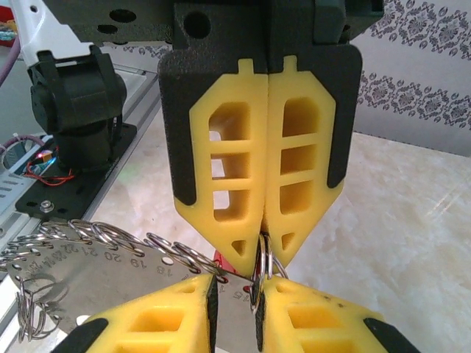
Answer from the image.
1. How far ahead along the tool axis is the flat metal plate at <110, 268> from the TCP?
17 mm
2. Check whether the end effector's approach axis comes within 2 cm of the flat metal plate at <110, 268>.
no
